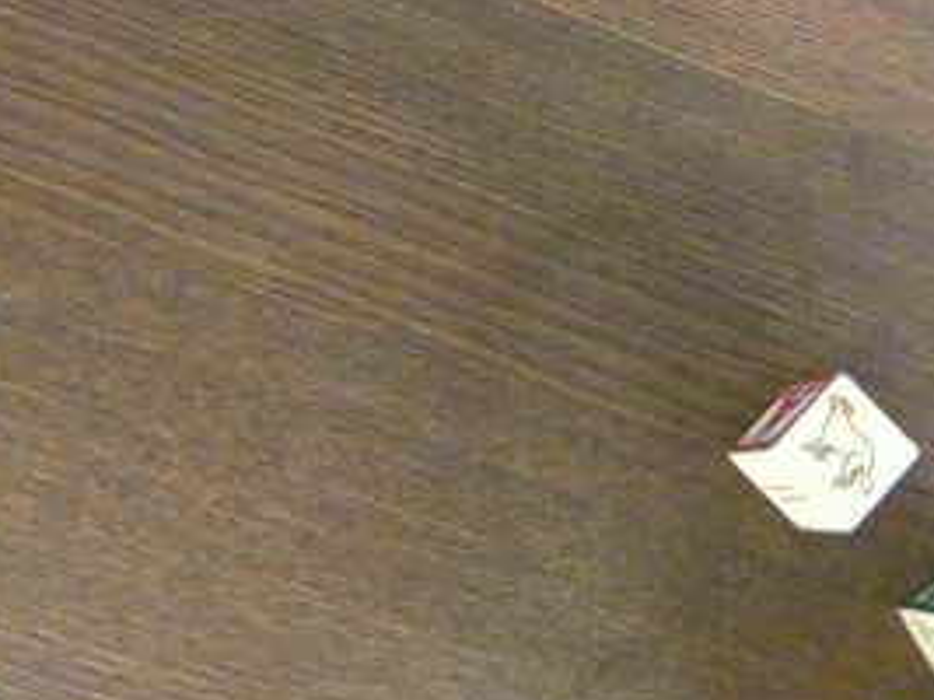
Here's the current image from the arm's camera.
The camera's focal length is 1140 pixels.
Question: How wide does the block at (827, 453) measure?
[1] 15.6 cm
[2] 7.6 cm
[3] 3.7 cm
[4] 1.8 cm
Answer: [3]

